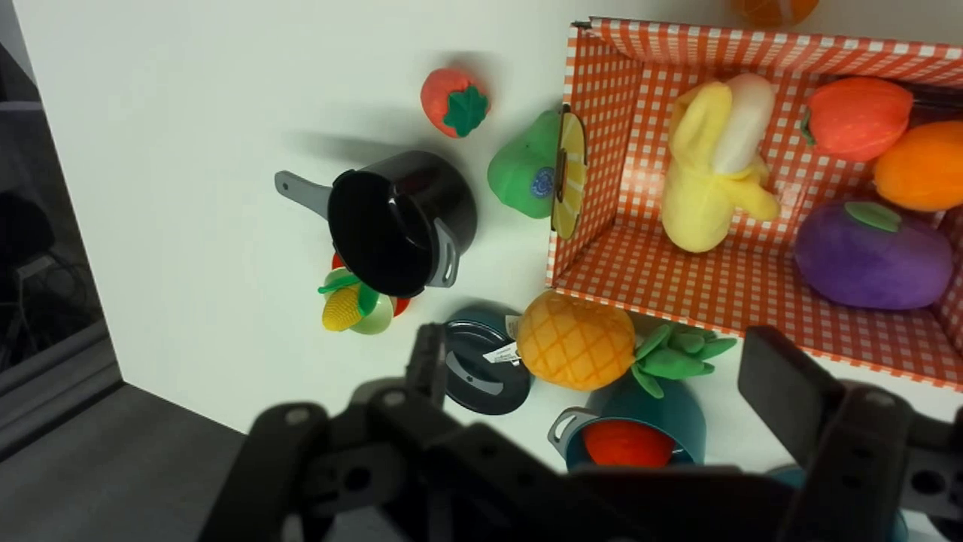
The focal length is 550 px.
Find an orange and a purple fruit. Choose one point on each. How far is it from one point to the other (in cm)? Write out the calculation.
Orange: pixel (922, 167), depth ≈ 31.6 cm
Purple fruit: pixel (873, 255), depth ≈ 33.2 cm
Gap in the image plane ≈ 5.3 cm
Depth gap = 33.2 - 31.6 = 1.6 cm
Total distance = √(gap in the image plane² + depth gap²) = √(5.3² + 1.6²) = 5.5 cm
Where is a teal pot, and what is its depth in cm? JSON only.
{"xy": [677, 411], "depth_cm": 46.4}
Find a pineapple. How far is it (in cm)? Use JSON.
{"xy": [575, 338], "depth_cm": 44.4}
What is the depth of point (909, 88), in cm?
33.6
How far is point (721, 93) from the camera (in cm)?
32.4
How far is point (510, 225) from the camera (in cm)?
50.8
